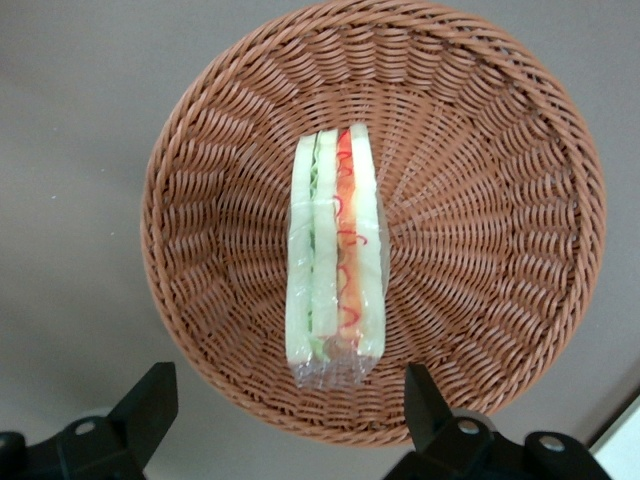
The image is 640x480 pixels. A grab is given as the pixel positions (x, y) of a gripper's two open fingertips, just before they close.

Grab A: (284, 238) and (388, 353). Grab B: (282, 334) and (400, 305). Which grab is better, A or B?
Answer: B

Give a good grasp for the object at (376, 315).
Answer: [[269, 249], [403, 236]]

